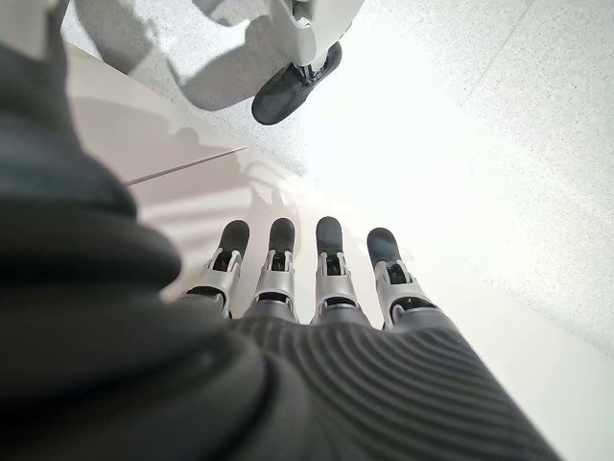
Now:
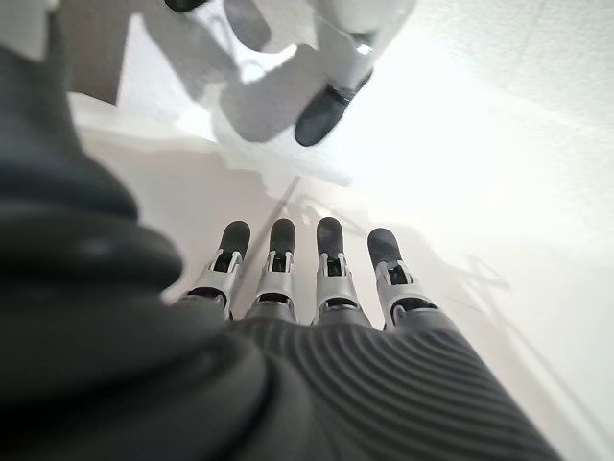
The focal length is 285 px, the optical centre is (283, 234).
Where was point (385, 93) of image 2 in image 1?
[349, 86]
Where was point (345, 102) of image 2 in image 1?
[308, 84]
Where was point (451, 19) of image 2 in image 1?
[424, 25]
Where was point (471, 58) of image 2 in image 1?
[436, 69]
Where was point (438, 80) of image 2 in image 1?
[402, 84]
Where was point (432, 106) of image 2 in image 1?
[391, 109]
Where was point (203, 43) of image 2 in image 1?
out of view
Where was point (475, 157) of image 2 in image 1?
[422, 169]
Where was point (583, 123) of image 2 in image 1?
[525, 154]
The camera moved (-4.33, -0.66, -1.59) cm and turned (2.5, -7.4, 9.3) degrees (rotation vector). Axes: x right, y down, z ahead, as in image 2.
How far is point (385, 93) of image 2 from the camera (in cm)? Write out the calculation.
Same point in image 1: (349, 86)
Lens distortion: small
Without the rotation = (349, 86) rotated by (-2.5, 7.4, -9.3) degrees = (363, 85)
Disparity in x = 363 − 385 = -22 px
Pixels from centre = 363 − 283 = 80 px
Depth = (focal length × move right − pixels from centre × move ahead) ÷ disparity = (285 × (-4.33) − 80 × (-1.59)) ÷ (-22) = (-1234.05 − (-127.2)) ÷ (-22) = -1106.85 ÷ (-22) = 50.3 cm
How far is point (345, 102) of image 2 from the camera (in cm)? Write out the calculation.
Same point in image 1: (308, 84)
Lens distortion: small
Without the rotation = (308, 84) rotated by (-2.5, 7.4, -9.3) degrees = (321, 93)
Disparity in x = 321 − 345 = -24 px
Pixels from centre = 321 − 283 = 38 px
Depth = (focal length × move right − pixels from centre × move ahead) ÷ disparity = (285 × (-4.33) − 38 × (-1.59)) ÷ (-24) = (-1234.05 − (-60.42)) ÷ (-24) = -1173.63 ÷ (-24) = 48.9 cm
